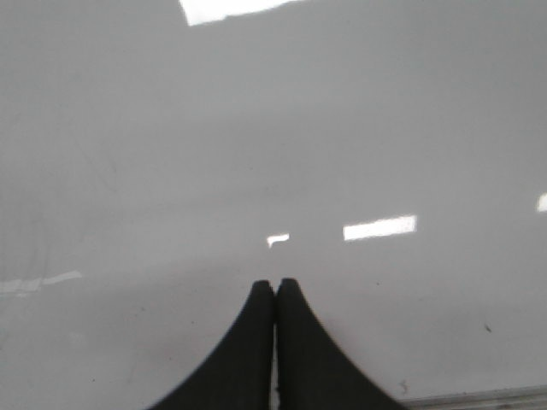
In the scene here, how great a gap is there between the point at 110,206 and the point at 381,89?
0.399 feet

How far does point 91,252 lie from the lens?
0.585 ft

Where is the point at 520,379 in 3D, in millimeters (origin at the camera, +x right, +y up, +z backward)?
(93, -70, -160)

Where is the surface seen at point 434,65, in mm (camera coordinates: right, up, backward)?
(62, 51, -165)

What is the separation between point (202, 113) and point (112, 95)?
0.129ft

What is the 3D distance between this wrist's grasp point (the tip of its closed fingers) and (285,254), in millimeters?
53

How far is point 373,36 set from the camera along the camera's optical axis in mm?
167

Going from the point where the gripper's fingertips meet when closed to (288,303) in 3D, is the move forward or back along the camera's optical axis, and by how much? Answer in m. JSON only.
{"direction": "back", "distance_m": 0.020}

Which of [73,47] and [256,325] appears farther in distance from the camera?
[73,47]

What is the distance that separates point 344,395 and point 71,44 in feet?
0.59

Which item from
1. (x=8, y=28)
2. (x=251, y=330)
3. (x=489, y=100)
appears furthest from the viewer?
(x=8, y=28)

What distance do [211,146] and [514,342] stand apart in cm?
14.1

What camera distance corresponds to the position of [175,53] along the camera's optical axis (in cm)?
17.5

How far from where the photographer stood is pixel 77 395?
0.18m

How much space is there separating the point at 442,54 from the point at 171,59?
109mm

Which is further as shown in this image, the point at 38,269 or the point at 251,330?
the point at 38,269

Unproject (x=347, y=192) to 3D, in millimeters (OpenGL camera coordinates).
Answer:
(28, 1, -168)

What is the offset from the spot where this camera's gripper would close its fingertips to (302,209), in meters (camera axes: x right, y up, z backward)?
(0.010, 0.026, -0.052)

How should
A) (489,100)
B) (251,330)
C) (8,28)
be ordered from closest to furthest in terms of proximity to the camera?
(251,330)
(489,100)
(8,28)

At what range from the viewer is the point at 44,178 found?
0.18m

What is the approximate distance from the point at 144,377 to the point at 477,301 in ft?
0.45

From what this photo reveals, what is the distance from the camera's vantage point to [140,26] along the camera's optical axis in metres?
0.18

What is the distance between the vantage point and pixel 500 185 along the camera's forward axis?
6.36 inches

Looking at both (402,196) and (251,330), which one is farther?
(402,196)

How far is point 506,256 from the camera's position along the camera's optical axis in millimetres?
161

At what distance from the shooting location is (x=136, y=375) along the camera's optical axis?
0.577 feet

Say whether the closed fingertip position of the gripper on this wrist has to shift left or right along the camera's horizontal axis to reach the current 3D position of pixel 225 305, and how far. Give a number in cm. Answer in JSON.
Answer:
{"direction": "left", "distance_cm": 2.2}
